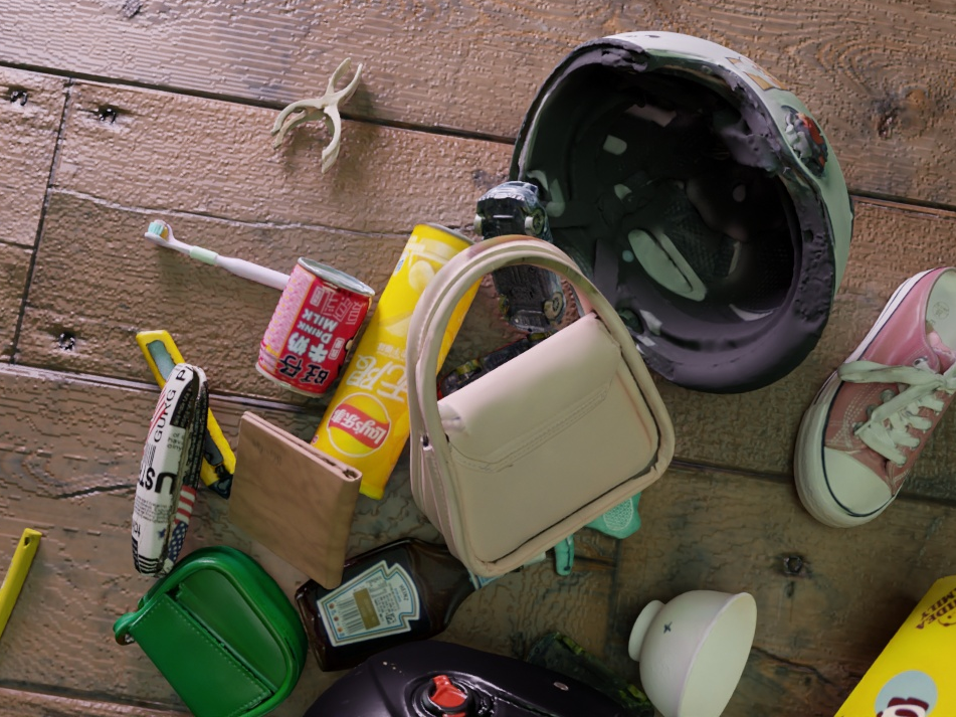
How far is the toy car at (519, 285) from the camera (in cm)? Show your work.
Endpoints: (500, 183), (546, 333)
True size: about 12.1 cm
Size in pixels = sqrt((546 - 500)^2 + (333 - 183)^2) = 157 px
Focal length: about 920 px
Depth = focal length * true size / size in pixels = 920 * 12.1 / 157 = 70.9 cm
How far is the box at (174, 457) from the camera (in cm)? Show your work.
Endpoints: (189, 364), (152, 576)
True size: about 16.4 cm
Size in pixels = sqrt((189 - 152)^2 + (576 - 364)^2) = 215 px
Depth = focal length * true size / size in pixels = 920 * 16.4 / 215 = 70.2 cm
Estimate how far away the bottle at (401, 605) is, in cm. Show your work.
Endpoints: (310, 647), (482, 581)
True size: about 14.4 cm
Size in pixels = sqrt((482 - 310)^2 + (647 - 581)^2) = 184 px
Depth = focal length * true size / size in pixels = 920 * 14.4 / 184 = 72.0 cm
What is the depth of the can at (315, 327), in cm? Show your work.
Endpoints: (339, 270), (285, 388)
True size: about 10.2 cm
Size in pixels = sqrt((339 - 285)^2 + (388 - 270)^2) = 130 px
Depth = focal length * true size / size in pixels = 920 * 10.2 / 130 = 72.2 cm
